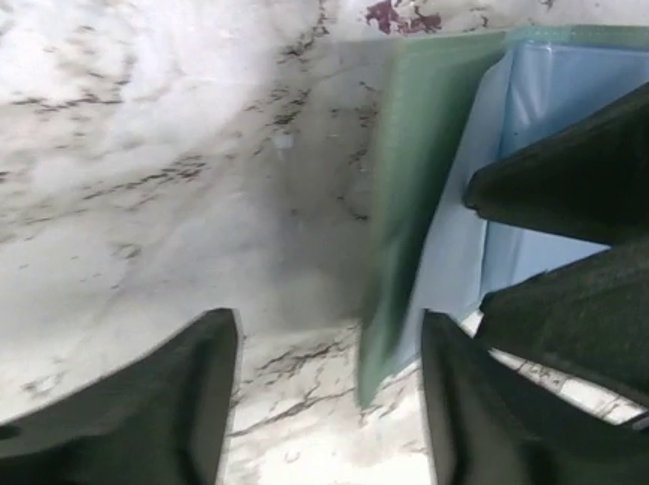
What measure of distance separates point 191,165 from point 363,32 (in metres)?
0.062

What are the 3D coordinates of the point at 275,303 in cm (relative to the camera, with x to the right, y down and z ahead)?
(-1.6, 1.9, 18.9)

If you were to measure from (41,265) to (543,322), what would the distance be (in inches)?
4.89

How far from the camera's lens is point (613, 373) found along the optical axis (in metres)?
0.119

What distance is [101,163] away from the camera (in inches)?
5.98

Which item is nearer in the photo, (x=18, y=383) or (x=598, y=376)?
(x=598, y=376)

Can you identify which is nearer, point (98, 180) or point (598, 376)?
point (598, 376)

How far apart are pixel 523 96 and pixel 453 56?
4.7 cm

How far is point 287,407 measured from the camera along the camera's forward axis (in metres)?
0.208

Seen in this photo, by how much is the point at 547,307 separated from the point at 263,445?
130mm

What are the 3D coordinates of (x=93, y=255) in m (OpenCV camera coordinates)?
(-0.062, 0.003, 0.160)

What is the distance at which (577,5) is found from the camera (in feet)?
0.640

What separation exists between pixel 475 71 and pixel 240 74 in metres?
0.068

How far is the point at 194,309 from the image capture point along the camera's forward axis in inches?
7.02

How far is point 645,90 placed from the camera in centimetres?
15.9

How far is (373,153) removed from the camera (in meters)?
0.184

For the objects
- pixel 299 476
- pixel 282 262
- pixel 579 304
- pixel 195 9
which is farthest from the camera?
pixel 299 476

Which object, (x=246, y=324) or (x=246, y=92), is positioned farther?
(x=246, y=324)

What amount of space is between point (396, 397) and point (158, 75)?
14.7 cm

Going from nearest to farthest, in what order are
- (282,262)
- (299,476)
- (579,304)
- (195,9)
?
1. (579,304)
2. (195,9)
3. (282,262)
4. (299,476)

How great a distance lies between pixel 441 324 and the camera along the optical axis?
132 millimetres

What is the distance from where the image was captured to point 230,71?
15.6cm

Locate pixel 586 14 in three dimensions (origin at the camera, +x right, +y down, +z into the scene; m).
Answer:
(0.090, -0.079, 0.198)
